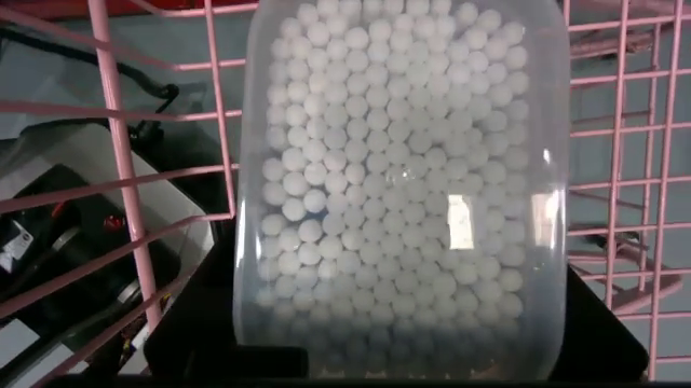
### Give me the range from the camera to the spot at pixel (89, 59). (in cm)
Approximately 75.9cm.

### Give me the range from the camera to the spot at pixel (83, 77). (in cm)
Approximately 77.6cm.

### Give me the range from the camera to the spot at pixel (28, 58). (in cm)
Approximately 78.6cm.

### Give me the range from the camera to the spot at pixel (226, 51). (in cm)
Approximately 74.5cm.

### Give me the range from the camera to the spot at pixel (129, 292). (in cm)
Approximately 60.3cm.

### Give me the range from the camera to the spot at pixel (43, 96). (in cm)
Approximately 80.1cm.

